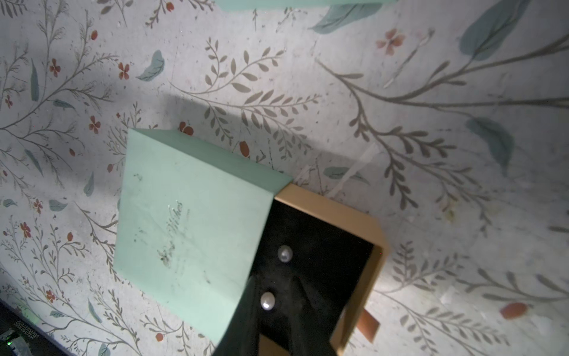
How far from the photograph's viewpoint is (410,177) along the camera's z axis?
3.99 inches

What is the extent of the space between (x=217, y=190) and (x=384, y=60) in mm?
101

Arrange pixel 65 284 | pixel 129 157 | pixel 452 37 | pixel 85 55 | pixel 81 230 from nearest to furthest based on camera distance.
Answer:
1. pixel 452 37
2. pixel 129 157
3. pixel 85 55
4. pixel 81 230
5. pixel 65 284

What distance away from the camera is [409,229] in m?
0.10

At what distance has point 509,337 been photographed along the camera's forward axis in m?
0.10

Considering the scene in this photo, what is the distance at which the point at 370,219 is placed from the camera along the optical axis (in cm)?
10.6

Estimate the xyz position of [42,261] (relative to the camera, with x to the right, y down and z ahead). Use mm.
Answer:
(-267, 93, 227)

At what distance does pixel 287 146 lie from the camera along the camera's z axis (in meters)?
0.12

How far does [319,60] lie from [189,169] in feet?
0.28

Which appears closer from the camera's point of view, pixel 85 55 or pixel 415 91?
pixel 415 91

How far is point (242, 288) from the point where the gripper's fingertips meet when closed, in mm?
18

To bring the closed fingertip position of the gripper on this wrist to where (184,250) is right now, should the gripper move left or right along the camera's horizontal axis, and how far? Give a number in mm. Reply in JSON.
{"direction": "left", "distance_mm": 51}

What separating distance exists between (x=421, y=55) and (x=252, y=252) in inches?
4.62

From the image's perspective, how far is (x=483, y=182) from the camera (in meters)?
0.09

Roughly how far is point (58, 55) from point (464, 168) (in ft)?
0.99

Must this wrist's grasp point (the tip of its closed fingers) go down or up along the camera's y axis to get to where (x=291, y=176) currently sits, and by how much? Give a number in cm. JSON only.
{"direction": "up", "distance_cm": 5.0}

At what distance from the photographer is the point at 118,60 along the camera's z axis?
5.91 inches

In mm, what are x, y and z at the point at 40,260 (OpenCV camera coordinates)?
(-271, 93, 229)

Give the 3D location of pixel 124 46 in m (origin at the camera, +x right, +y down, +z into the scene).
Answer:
(-0.112, -0.088, 0.147)

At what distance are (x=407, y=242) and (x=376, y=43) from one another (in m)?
0.10

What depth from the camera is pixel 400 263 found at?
10.9 cm

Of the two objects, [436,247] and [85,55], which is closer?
[436,247]

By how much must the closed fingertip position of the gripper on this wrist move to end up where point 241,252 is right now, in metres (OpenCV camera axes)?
(-0.017, -0.015, 0.002)

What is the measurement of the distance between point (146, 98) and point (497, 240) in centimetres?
22.2

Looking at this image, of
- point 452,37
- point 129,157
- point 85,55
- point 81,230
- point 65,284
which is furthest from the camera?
point 65,284

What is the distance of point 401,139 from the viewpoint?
0.10 meters
